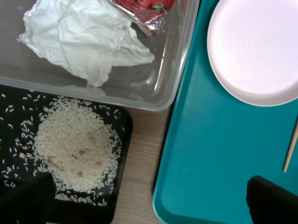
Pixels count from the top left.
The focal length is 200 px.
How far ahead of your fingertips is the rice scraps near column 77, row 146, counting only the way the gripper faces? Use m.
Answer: That'd be 0.184m.
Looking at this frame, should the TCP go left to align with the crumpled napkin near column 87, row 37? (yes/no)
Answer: Yes
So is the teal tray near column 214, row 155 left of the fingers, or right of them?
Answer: It's right for the teal tray near column 214, row 155.
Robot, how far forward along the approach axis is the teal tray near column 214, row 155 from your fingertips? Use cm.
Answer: About 19.3cm along the axis.
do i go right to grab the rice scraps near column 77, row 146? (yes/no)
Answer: No
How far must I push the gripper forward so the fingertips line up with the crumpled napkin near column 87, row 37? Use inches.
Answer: Roughly 7.8in ahead of the tips.
